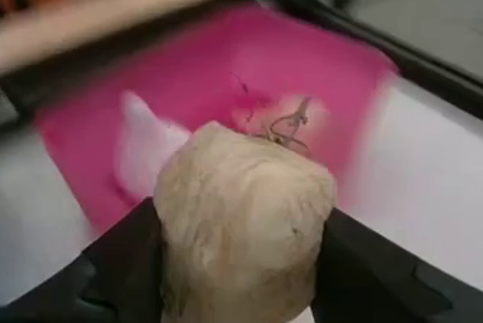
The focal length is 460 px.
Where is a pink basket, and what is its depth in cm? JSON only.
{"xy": [251, 57], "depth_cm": 34.6}
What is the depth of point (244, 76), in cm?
35.7
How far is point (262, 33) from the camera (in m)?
0.330
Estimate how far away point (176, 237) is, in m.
0.090
